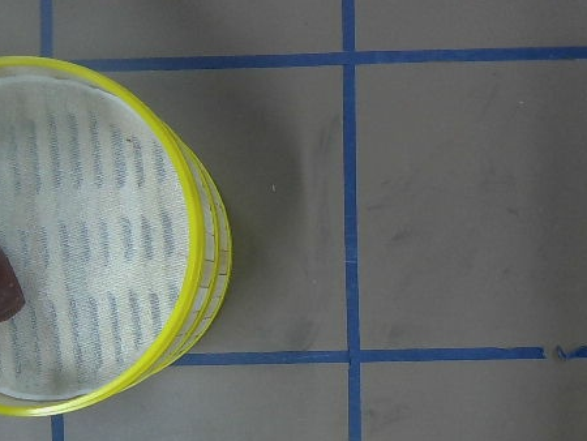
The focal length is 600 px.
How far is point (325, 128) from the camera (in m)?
0.48
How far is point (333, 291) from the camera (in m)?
0.49
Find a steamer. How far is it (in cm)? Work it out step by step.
Pixel: (198, 193)
Edges: (61, 61), (61, 412)
Size in the image = 412 - 61 = 351 px
Actual size ≈ 21.4 cm
Depth = focal length · actual size / size in the image = 600 · 21.4 / 351 = 36.6 cm
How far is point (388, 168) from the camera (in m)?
0.48
